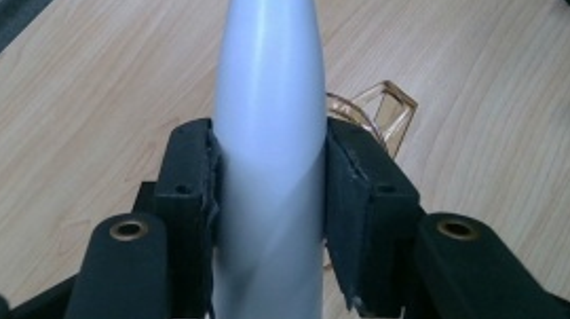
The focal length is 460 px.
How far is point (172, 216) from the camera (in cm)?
7.5
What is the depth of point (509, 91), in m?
0.304
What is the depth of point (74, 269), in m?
0.318
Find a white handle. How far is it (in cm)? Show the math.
Position in the image: (269, 89)
Edges: (214, 130), (325, 131)
Span in the image = sqrt((325 - 214)^2 + (131 - 130)^2) = 111 px
True span: about 2.4 cm
Depth = focal length * true span / span in the image = 460 * 2.4 / 111 = 9.9 cm
